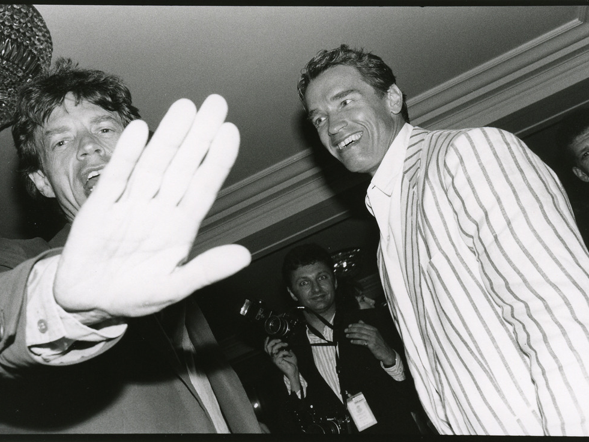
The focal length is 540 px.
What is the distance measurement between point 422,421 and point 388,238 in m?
0.64

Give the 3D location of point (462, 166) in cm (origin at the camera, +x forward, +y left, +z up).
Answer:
(95, -29, 9)

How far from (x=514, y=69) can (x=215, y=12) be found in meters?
1.14

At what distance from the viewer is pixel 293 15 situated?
4.40 ft

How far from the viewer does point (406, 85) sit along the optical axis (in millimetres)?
1872

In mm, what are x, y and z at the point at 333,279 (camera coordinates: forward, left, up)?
(1871, -135, -203)

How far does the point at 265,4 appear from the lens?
3.65 ft

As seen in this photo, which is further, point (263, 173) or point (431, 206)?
point (263, 173)

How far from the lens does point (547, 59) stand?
1863 millimetres

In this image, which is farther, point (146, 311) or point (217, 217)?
point (217, 217)

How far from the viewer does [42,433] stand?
91 centimetres

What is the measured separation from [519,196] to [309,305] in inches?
37.4

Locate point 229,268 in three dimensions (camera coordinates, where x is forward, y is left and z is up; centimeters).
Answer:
(65, 8, -6)

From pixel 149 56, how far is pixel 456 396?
3.69 ft

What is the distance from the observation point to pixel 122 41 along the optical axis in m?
1.34

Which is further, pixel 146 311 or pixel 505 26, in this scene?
pixel 505 26

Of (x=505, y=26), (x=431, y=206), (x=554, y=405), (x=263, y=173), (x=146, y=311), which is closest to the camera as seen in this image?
(x=146, y=311)

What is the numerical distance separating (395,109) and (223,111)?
28.6 inches

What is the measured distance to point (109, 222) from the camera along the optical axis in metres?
0.64

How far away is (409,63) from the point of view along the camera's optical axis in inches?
69.7

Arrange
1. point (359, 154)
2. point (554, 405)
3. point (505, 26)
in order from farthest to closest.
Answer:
1. point (505, 26)
2. point (359, 154)
3. point (554, 405)

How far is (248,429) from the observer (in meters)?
1.01

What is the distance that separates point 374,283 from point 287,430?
4.14 ft
